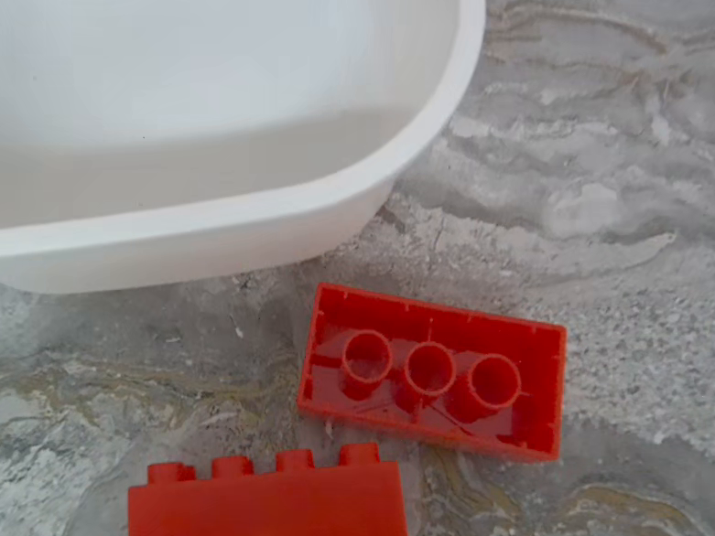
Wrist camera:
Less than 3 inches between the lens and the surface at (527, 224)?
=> nope
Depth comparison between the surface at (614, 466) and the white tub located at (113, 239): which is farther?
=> the surface at (614, 466)
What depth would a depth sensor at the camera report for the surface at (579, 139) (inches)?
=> 8.5 inches
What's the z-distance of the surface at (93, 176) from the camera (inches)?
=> 7.8 inches
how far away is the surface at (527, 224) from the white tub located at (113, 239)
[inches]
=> 5.2 inches
